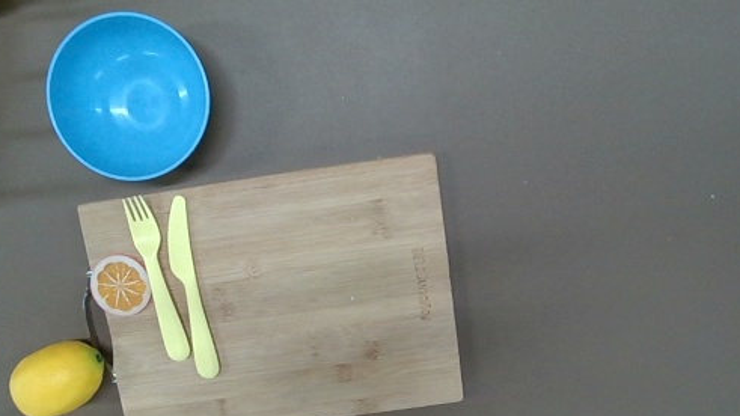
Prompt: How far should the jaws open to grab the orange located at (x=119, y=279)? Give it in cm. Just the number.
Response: 5.4

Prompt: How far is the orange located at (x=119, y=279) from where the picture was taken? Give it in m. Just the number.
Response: 0.542

